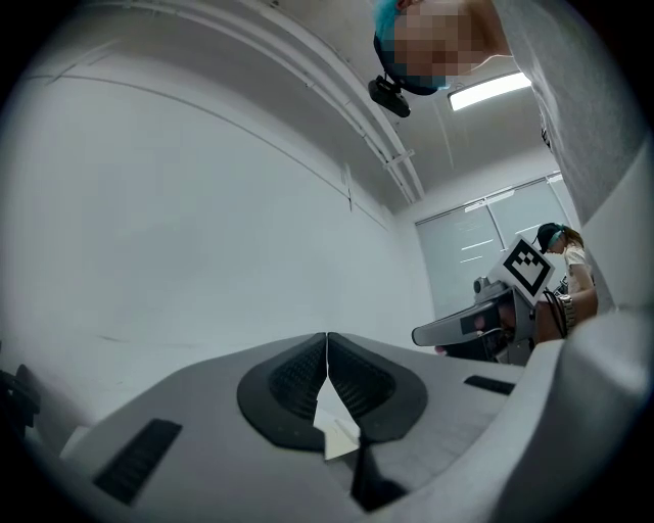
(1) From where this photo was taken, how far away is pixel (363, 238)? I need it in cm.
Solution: 128.4 cm
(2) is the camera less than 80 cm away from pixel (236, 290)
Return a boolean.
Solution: true
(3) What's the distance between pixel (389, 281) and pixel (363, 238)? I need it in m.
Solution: 0.543 m
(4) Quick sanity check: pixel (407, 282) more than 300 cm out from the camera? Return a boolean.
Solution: false
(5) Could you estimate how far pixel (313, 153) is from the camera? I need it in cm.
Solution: 114.8 cm
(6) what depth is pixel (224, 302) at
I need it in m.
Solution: 0.464 m
